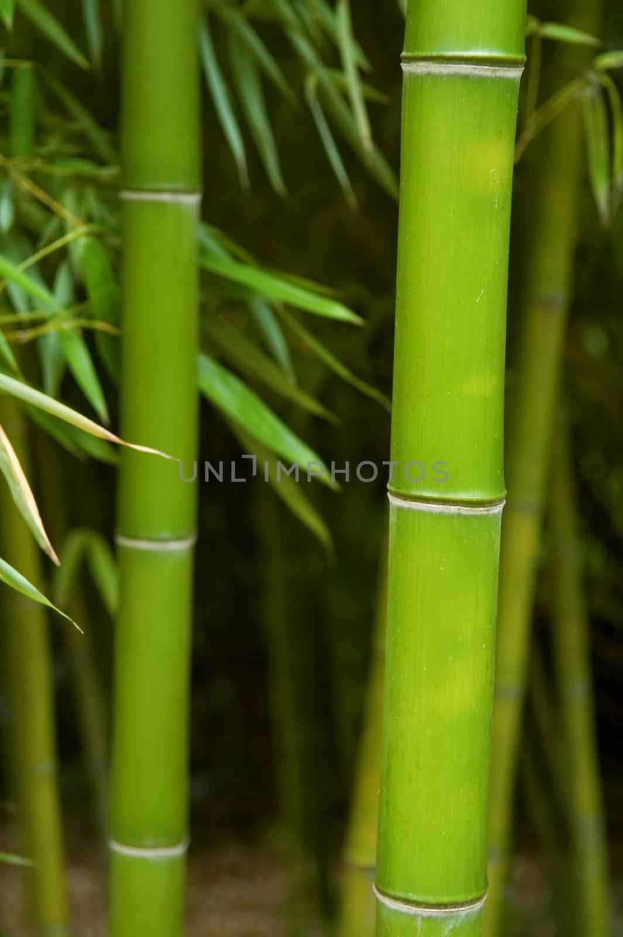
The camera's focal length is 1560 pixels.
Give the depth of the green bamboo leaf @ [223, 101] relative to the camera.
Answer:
It's roughly 93.3 cm from the lens.
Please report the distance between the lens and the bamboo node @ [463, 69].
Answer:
It's 68.9 cm away.
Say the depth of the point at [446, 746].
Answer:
That's 72.5 cm.
